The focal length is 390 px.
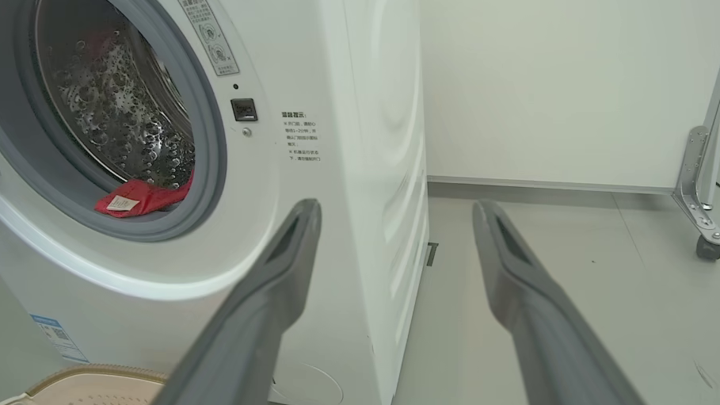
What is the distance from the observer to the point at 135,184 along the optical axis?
0.548 meters

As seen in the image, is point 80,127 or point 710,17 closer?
point 80,127

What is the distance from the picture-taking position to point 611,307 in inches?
26.22

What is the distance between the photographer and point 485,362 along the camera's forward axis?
1.999ft

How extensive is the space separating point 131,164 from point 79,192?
93 millimetres

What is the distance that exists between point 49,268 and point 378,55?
51.9 cm

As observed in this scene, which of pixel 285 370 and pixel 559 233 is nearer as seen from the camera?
pixel 285 370

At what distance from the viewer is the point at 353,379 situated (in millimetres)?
489

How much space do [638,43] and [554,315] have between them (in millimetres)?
889

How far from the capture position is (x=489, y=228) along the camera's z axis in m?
0.102

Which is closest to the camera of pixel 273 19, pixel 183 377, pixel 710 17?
pixel 183 377

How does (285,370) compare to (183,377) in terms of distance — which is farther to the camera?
(285,370)

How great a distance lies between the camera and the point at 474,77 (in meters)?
0.851

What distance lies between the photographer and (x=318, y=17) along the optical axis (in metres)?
0.286

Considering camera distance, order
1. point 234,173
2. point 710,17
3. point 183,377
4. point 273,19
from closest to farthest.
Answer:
1. point 183,377
2. point 273,19
3. point 234,173
4. point 710,17

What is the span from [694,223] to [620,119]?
263 millimetres

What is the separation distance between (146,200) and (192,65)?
250mm

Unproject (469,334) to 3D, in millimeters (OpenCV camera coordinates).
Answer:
(186, 230, 662)

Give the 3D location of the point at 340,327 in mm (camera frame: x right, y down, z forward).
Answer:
(-25, 143, 442)

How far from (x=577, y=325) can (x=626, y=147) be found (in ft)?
3.086

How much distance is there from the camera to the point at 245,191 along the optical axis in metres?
0.396

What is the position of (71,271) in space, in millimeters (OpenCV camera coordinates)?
(-384, 92, 524)

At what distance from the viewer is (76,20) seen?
51.3cm
